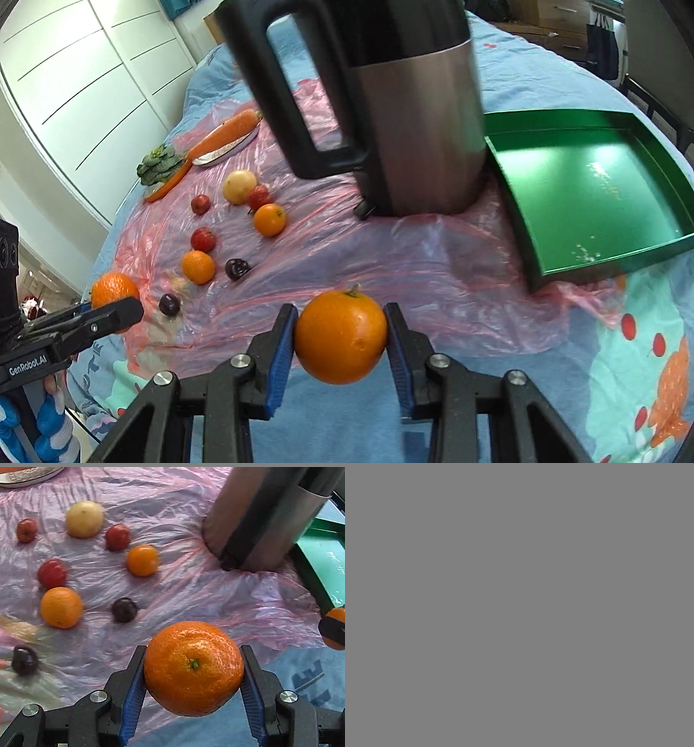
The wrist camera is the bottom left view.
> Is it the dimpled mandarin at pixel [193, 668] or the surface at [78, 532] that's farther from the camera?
The surface at [78, 532] sits farther back.
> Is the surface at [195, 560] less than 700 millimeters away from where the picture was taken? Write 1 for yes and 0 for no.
1
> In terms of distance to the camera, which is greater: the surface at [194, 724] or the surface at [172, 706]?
I'd go with the surface at [194, 724].
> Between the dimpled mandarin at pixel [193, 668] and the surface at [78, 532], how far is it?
It's about 262 millimeters.
